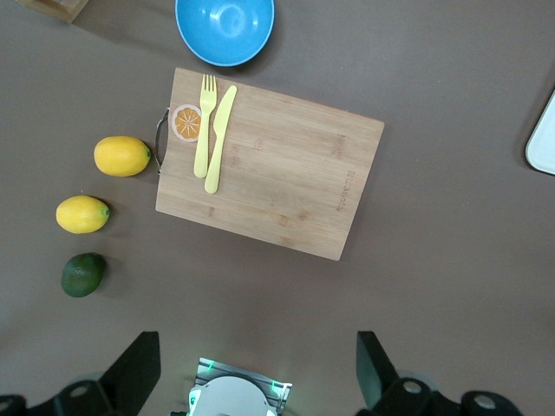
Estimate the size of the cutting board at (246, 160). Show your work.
Actual span ≈ 32.5 cm
Edge pixels: (167, 139), (362, 192)
Apparent span = √((362 − 167)² + (192 − 139)²) = 202 px
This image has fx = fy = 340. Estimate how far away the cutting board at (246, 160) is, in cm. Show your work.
Distance from the camera = focal length × actual span / apparent span = 340 × 32.5 / 202 = 54.7 cm
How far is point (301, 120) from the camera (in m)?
0.51
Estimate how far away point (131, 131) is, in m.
0.55
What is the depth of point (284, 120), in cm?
51.7
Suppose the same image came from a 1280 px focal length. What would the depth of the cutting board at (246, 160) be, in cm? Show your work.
Distance from the camera = focal length × actual span / apparent span = 1280 × 32.5 / 202 = 205.9 cm
